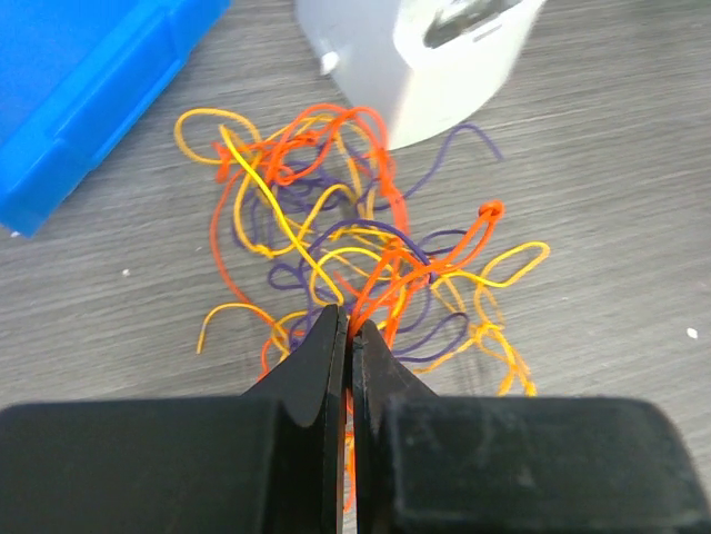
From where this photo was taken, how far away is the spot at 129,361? 22.8 centimetres
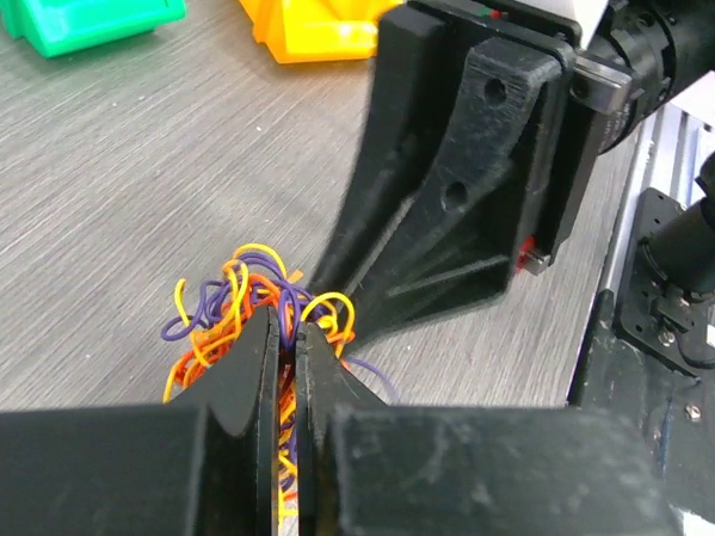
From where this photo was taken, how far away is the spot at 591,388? 37.0 centimetres
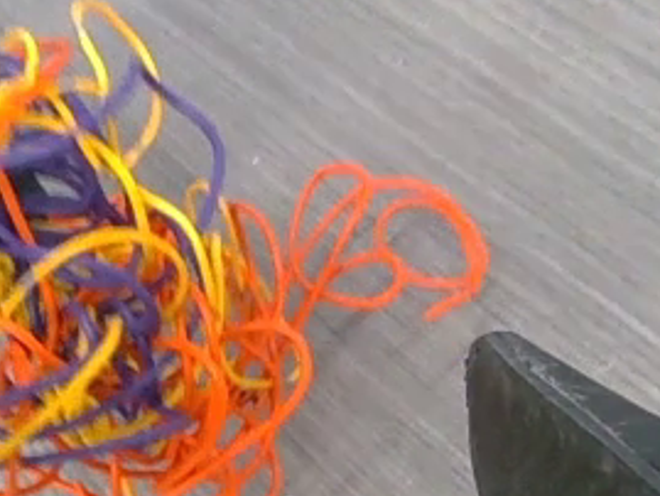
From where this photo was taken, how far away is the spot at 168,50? 31.7 centimetres
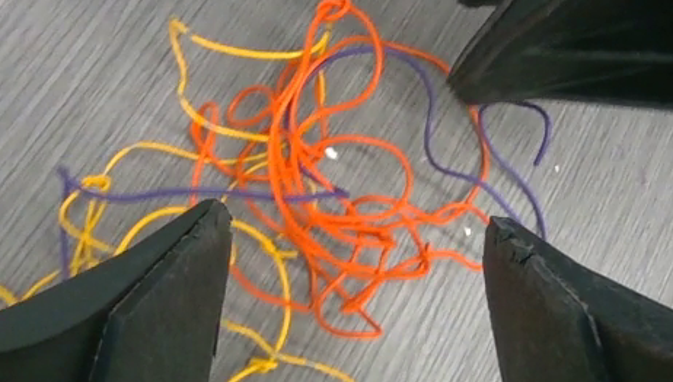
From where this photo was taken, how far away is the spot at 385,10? 25.1 centimetres
